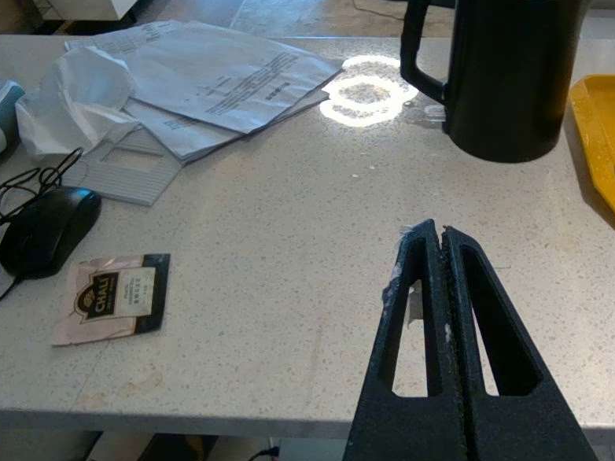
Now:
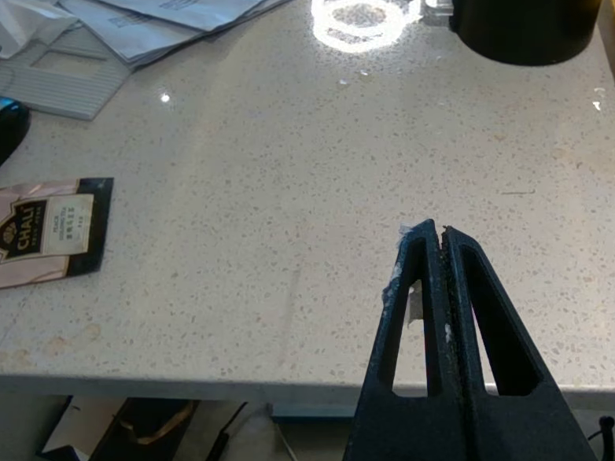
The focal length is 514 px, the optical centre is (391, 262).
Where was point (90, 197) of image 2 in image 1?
[152, 270]
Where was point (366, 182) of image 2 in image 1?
[375, 259]
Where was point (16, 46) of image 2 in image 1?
[91, 145]
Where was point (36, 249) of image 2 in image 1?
[110, 312]
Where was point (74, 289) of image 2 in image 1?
[140, 344]
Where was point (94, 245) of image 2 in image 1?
[156, 309]
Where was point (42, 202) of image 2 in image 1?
[115, 274]
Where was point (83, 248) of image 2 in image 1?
[147, 311]
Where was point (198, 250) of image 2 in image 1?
[240, 313]
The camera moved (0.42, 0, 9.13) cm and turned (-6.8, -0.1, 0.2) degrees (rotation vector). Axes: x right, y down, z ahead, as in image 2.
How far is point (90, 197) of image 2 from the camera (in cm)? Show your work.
Same point in image 1: (152, 270)
Lens distortion: small
Without the rotation = (152, 270) rotated by (6.8, 0.1, -0.2) degrees = (152, 210)
Disparity in x = 152 − 90 = 62 px
Pixels from centre = 152 − 391 = -239 px
Depth = (focal length × move right − pixels from centre × move ahead) / disparity = (514 × 0.42 − (-239) × 9.13) / 62 = (215.88 − (-2182.07)) / 62 = 2397.95 / 62 = 38.7 cm
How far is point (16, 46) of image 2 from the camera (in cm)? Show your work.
Same point in image 1: (91, 145)
Lens distortion: small
Without the rotation = (91, 145) rotated by (6.8, 0.1, -0.2) degrees = (81, 80)
Disparity in x = 81 − 16 = 65 px
Pixels from centre = 81 − 391 = -310 px
Depth = (focal length × move right − pixels from centre × move ahead) / disparity = (514 × 0.42 − (-310) × 9.13) / 65 = (215.88 − (-2830.3)) / 65 = 3046.18 / 65 = 46.9 cm
